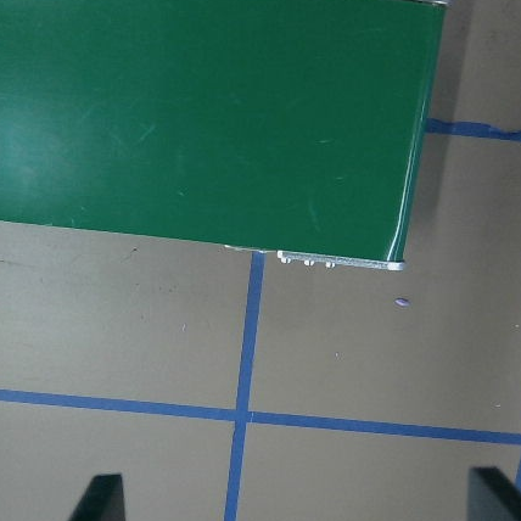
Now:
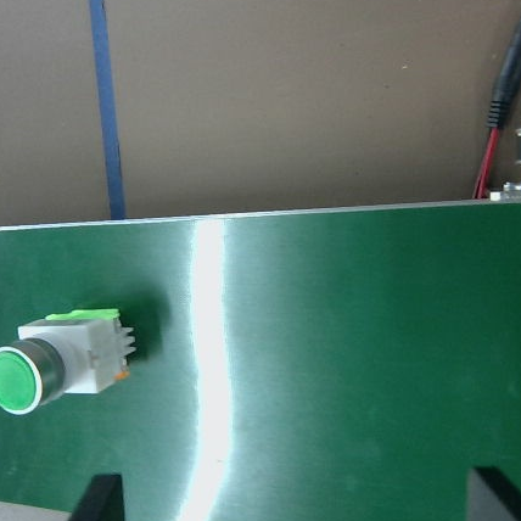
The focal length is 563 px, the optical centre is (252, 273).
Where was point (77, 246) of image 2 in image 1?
out of view
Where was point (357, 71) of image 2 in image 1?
out of view
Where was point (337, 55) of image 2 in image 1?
out of view
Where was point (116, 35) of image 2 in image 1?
out of view
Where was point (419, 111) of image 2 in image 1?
out of view
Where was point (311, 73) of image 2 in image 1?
out of view
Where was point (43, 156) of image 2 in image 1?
out of view
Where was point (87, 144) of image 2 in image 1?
out of view
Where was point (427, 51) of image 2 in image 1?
out of view
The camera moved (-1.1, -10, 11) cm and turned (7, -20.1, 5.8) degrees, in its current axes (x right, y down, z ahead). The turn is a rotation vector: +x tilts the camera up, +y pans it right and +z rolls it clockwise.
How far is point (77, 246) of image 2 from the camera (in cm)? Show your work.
Same point in image 1: out of view, so can't triangulate
Estimated depth ≈ 27.1 cm
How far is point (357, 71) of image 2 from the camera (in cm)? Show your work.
Same point in image 1: out of view, so can't triangulate
Estimated depth ≈ 27.9 cm
